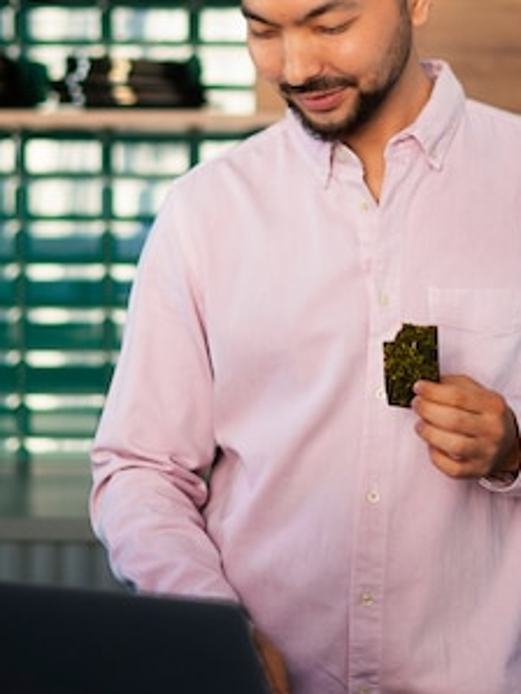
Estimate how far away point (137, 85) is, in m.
3.971
